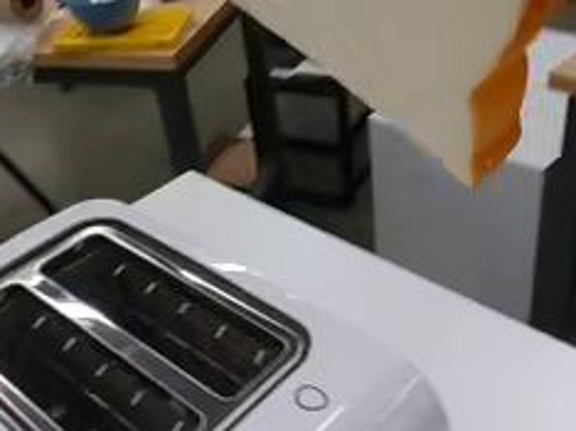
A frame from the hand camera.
3D dist the spot at (55, 20) to the spot at (321, 346)	1.30 m
the spot at (473, 249) camera distance	1.46 m
the spot at (72, 161) z-depth	2.39 m
